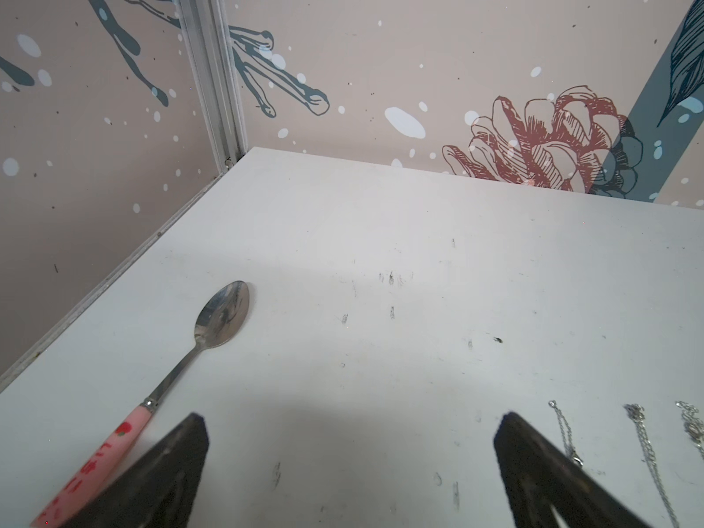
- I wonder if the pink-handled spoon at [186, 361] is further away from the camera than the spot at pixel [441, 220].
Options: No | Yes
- No
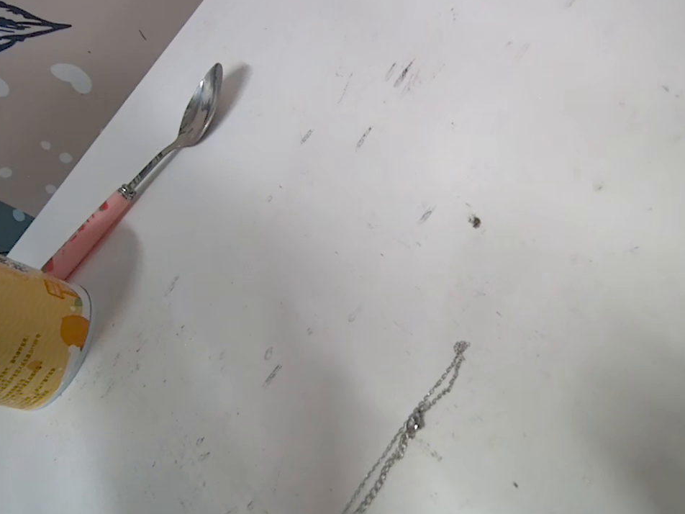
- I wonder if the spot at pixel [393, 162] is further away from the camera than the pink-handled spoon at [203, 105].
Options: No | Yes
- No
